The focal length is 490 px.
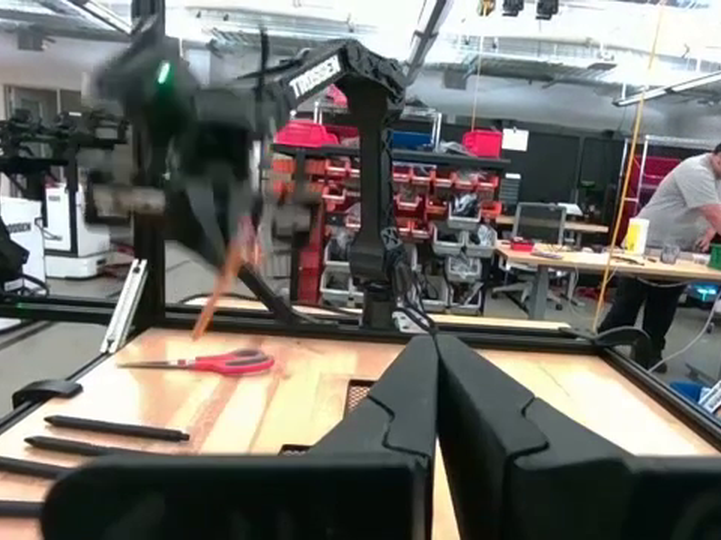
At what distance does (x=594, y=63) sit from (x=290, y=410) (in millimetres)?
5267

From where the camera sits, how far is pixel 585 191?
467.3cm

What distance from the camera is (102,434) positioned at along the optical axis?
46.9cm

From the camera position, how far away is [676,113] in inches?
190.66

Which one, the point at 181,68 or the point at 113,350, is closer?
the point at 181,68

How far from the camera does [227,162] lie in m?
0.387

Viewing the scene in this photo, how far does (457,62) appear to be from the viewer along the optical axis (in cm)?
483.6

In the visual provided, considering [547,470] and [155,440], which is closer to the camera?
[547,470]

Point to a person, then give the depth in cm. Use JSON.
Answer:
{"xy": [688, 225], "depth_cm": 261.5}

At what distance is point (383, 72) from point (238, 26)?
473.6 cm

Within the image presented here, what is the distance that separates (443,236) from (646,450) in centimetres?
209.9

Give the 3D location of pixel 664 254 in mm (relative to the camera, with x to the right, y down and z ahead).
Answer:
(1701, -89, 2615)

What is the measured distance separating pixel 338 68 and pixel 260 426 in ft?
1.411

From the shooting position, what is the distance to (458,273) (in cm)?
251.5

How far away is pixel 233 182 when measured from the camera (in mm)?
383

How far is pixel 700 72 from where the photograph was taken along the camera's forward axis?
15.157ft

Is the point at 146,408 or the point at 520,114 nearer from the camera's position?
the point at 146,408

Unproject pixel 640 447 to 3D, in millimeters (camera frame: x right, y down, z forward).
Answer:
(299, 190, 498)
